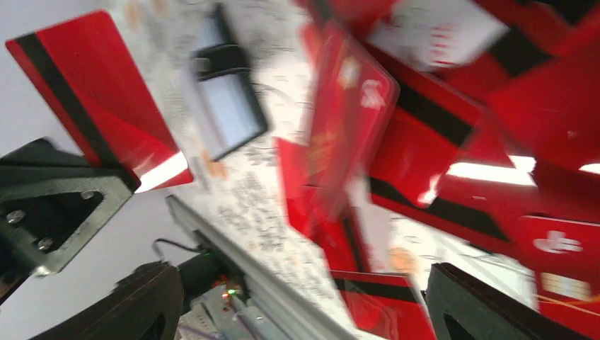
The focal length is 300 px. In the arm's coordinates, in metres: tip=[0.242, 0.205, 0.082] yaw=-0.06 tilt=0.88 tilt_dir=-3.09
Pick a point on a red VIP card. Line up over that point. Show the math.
Red VIP card: at (73, 59)
Where the gripper would land: (436, 192)
Gap right in the picture ≈ -0.117 m
Gap up in the picture ≈ 0.056 m
Picture right, in the arm's axes = (cos(yaw), sin(yaw)) = (cos(-0.06), sin(-0.06)) = (0.998, -0.060)
Picture up, in the arm's axes = (-sin(yaw), cos(yaw)) = (0.060, 0.998)
Move = gap right · picture right + gap up · picture up = -0.117 · (0.998, -0.060) + 0.056 · (0.060, 0.998) = (-0.113, 0.063) m
New position = tip + move = (0.242, 0.205) + (-0.113, 0.063) = (0.129, 0.268) m
Distance to move = √((-0.113)² + 0.063²) = 0.129 m
Lined up already (within 0.02 m)? 0.129 ≥ 0.02, so no
